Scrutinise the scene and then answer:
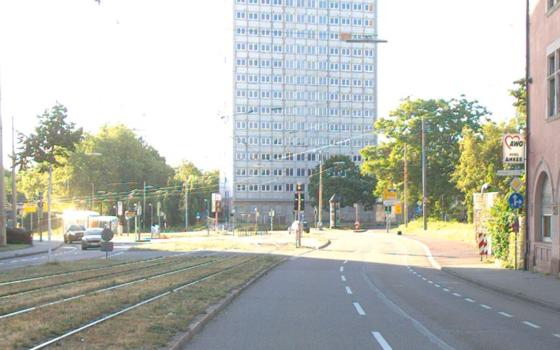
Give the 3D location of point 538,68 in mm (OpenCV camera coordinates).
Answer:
(9449, -3727, 33107)

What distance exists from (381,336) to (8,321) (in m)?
5.55

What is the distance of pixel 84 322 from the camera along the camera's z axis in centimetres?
1327

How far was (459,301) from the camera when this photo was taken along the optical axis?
2183 cm

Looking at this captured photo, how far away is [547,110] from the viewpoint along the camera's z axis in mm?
31779

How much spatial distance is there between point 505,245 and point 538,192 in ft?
17.7

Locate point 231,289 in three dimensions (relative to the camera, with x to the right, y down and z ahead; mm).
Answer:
(-1222, 2752, 22845)

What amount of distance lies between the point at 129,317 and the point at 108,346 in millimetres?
3310

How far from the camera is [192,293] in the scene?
19.8 meters

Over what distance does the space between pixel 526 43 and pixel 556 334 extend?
72.3 feet

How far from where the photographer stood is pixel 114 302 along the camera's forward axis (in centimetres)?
1704

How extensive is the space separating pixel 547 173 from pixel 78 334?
76.6ft

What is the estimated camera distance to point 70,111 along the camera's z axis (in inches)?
1381

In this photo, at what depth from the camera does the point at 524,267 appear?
34567 mm

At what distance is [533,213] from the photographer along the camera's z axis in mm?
33789

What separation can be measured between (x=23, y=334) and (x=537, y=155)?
25.0m

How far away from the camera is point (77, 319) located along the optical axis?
44.6 feet

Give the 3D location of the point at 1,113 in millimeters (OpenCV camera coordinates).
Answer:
(-18489, -3886, 61253)
